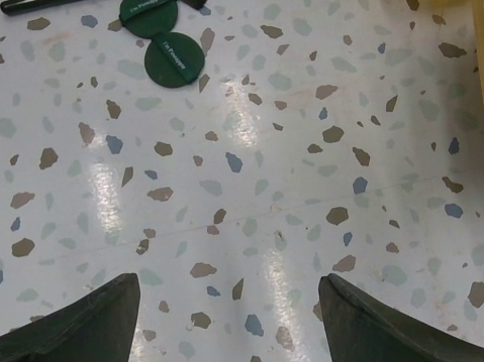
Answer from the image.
The plain brush: nearer than 15 cm to the end effector's fingertips? (Y/N)
N.
